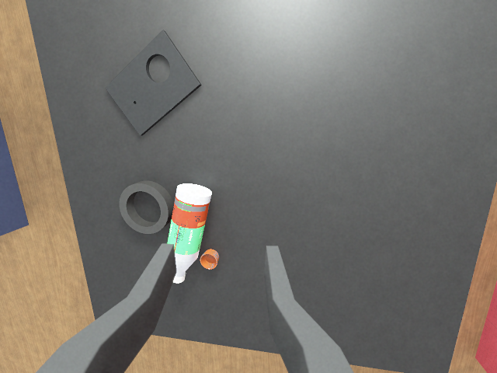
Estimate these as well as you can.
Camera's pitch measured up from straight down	18 degrees
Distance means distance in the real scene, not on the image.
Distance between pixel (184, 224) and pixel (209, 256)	12 centimetres
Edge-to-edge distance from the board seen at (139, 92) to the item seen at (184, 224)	12 centimetres
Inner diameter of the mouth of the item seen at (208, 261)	3 centimetres
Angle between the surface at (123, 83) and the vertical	90 degrees
